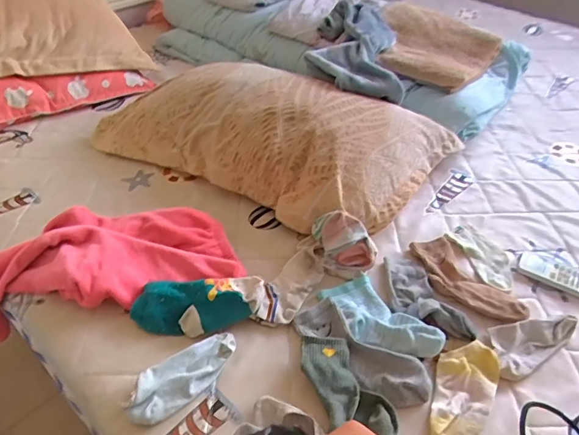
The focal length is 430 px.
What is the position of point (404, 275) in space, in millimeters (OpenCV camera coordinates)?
(196, 98, 736)

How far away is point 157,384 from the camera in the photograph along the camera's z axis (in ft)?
1.891

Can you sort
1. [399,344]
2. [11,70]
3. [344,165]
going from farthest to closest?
[11,70] → [344,165] → [399,344]

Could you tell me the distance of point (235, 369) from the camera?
2.107ft

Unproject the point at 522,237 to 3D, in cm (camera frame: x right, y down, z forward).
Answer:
(44.6, 3.9, 82.5)

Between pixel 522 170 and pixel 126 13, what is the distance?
1.332 meters

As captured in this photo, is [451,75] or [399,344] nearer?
[399,344]

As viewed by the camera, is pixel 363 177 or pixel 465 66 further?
pixel 465 66

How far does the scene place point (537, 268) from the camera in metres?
0.765

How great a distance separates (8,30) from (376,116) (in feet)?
2.815

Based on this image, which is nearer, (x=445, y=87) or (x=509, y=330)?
(x=509, y=330)

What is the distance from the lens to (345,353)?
61.8cm

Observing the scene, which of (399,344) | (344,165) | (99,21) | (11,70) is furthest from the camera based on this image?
(99,21)

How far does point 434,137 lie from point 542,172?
276mm

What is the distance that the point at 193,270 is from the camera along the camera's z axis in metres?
0.718

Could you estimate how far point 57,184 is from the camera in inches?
36.55

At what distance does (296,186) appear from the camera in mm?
788

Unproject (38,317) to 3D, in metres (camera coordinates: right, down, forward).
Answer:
(-0.397, 0.158, 0.683)

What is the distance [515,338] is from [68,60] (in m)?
1.159

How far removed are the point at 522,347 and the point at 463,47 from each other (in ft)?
2.762

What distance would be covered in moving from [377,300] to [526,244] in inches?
13.17

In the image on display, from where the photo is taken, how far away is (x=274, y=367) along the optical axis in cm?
63.0

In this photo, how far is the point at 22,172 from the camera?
942 mm
